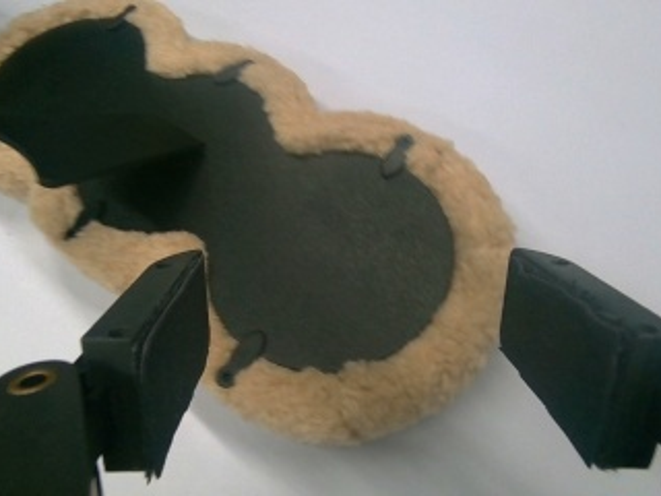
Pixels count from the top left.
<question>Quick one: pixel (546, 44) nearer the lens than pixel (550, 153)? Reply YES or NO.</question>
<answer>NO.</answer>
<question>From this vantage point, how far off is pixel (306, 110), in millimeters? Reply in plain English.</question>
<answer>The distance between the lens and pixel (306, 110) is 191 millimetres.</answer>
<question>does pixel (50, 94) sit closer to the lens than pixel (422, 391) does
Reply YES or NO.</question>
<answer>NO.</answer>
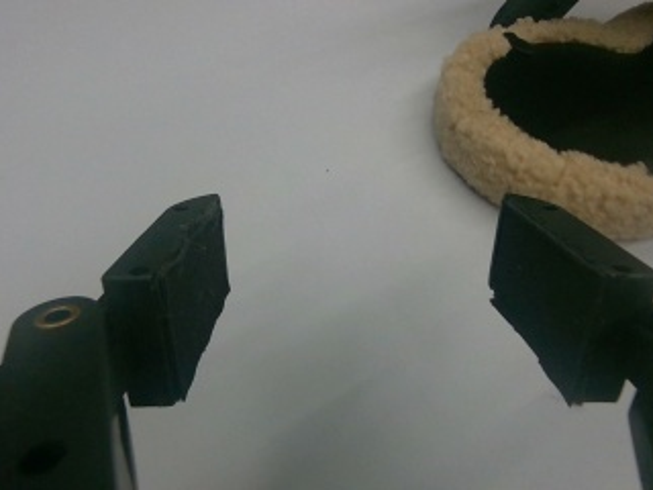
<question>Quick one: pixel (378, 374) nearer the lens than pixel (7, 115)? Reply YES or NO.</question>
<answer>YES.</answer>
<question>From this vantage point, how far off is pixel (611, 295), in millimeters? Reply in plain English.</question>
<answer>The distance between the lens and pixel (611, 295) is 73 millimetres.</answer>
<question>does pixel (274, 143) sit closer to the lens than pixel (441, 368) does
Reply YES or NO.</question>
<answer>NO.</answer>
